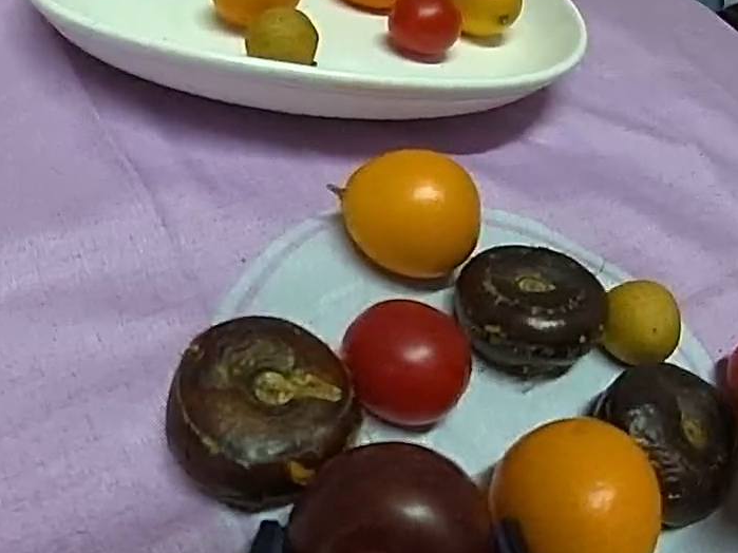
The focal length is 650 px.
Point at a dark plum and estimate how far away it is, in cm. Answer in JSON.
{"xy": [390, 541], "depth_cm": 10.3}
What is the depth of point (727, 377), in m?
0.187
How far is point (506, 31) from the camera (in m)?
0.287
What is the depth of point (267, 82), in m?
0.174
